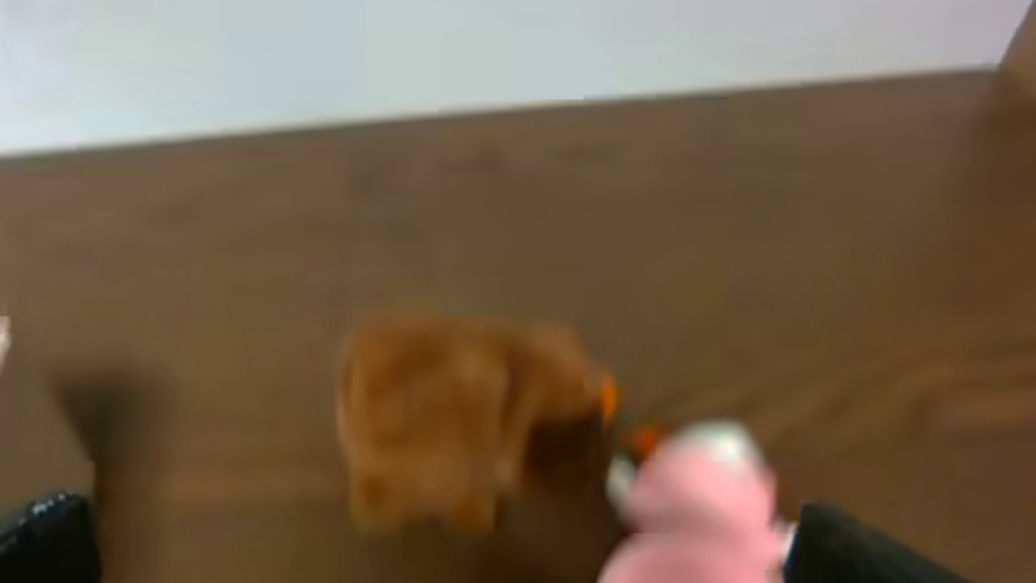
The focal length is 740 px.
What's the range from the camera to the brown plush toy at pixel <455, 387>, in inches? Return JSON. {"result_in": 11.5}
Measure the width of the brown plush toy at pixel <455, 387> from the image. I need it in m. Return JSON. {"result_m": 0.110}
